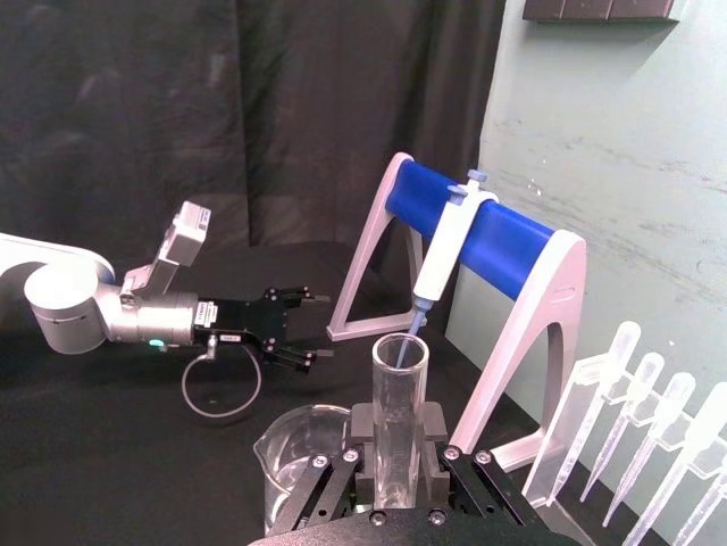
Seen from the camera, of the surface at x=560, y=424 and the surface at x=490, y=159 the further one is the surface at x=490, y=159.
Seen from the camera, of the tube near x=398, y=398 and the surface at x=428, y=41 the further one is the surface at x=428, y=41.
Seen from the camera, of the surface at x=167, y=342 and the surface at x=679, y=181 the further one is the surface at x=679, y=181.
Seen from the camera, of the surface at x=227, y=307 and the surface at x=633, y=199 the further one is the surface at x=633, y=199.
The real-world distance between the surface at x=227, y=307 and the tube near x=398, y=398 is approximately 38.9 centimetres.
